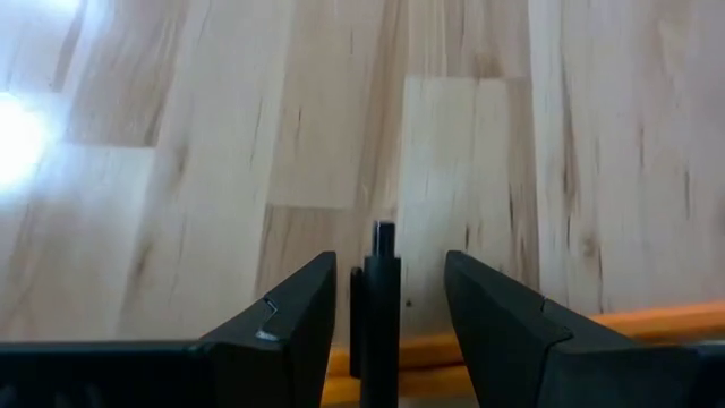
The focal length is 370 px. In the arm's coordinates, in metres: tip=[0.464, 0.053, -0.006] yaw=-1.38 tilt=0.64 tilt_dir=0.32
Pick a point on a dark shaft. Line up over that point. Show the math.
Dark shaft: at (380, 317)
Going straight down, the gripper lands at: (398, 270)
Offset right in the image ≈ -0.005 m
Offset up in the image ≈ -0.013 m
Image right, in the arm's axes = (cos(yaw), sin(yaw)) = (cos(-1.38), sin(-1.38)) = (0.190, -0.982)
Image up, in the arm's axes = (-sin(yaw), cos(yaw)) = (0.982, 0.190)
Move = offset right · image right + offset up · image up = -0.005 · (0.190, -0.982) + (-0.013) · (0.982, 0.190) = (-0.014, 0.002) m
Goal = tip + move = (0.464, 0.053) + (-0.014, 0.002) = (0.450, 0.055) m
Distance to move = √((-0.014)² + 0.002²) = 0.014 m
Lined up already (within 0.02 m)? 0.014 < 0.02, so yes
